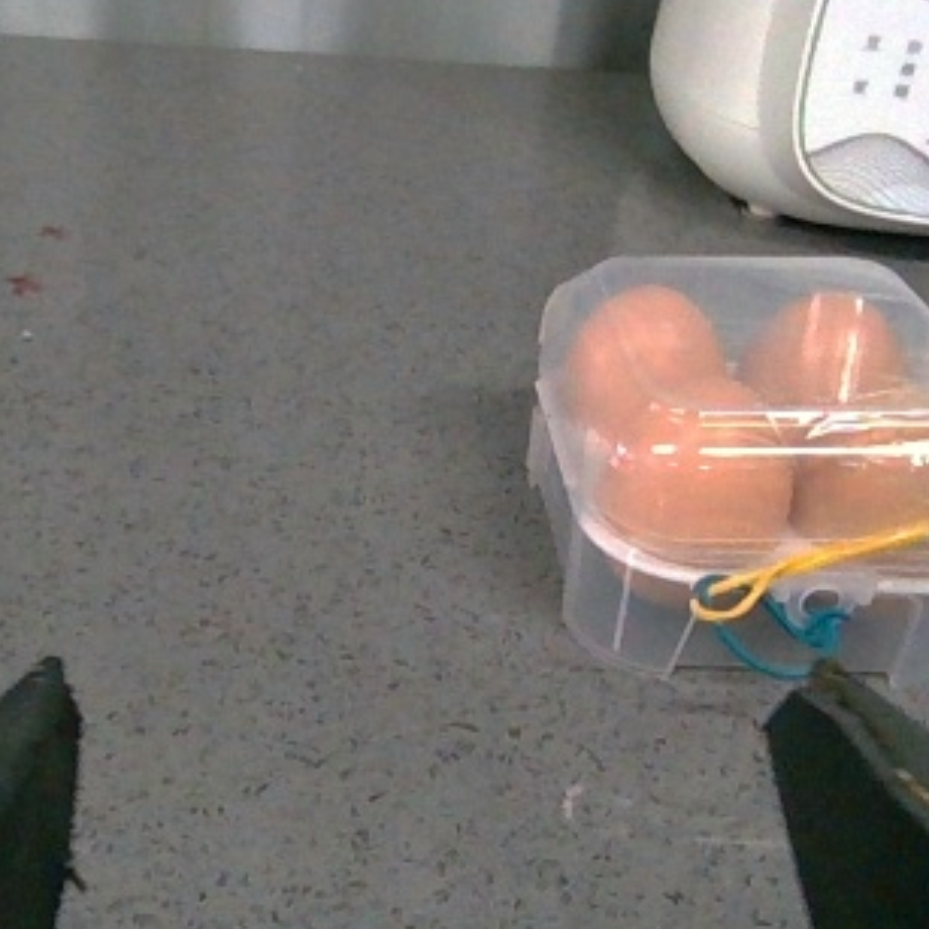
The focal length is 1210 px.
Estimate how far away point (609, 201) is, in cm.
54.1
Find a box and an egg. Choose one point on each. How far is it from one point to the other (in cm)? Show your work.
Box: at (742, 413), depth ≈ 26.0 cm
Egg: at (694, 482), depth ≈ 25.8 cm
Difference across the image ≈ 1.9 cm
Depth difference = 26.0 - 25.8 = 0.2 cm
Straight-line distance = √(difference across the image² + depth difference²) = √(1.9² + 0.2²) = 1.9 cm
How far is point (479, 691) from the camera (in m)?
0.270
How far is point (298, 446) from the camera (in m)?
0.353
